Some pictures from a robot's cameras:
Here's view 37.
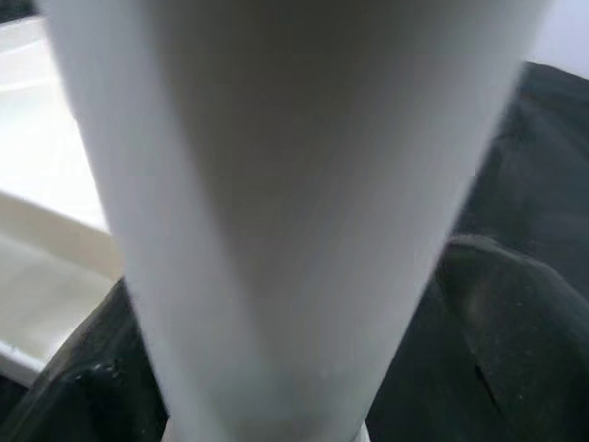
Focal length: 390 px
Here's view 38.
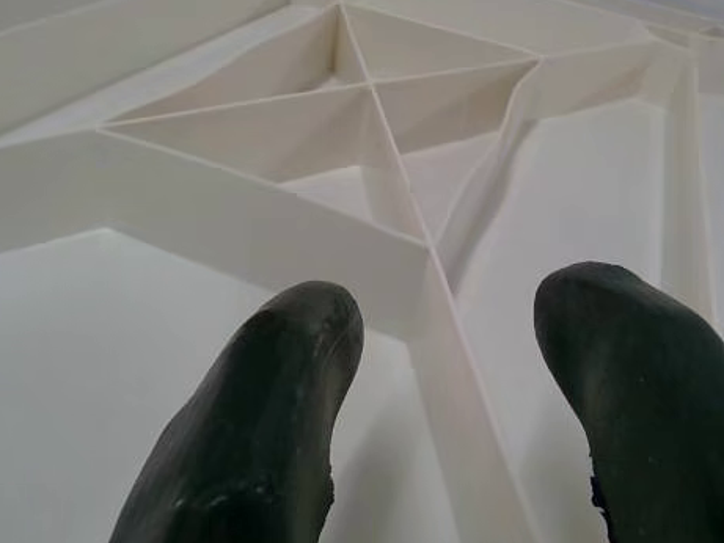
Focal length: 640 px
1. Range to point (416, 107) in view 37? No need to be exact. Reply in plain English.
I'd estimate 0.05 metres.
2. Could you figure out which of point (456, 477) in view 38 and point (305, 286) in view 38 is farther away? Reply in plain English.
Point (456, 477) in view 38 lies farther out.
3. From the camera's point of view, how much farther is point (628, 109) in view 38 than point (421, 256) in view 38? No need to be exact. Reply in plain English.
The gap is 0.15 metres.
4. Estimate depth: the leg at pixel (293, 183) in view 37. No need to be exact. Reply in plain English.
That's 0.05 metres.
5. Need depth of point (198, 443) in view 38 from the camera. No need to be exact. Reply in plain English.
About 0.06 metres from the camera.
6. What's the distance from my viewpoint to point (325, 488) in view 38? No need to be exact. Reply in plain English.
About 0.08 metres from the camera.
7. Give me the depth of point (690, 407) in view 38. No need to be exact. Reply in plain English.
Roughly 0.06 metres.
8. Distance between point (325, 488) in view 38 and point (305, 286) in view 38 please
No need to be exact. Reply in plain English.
0.03 metres or so.
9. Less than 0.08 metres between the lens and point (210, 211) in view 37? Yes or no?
Yes.
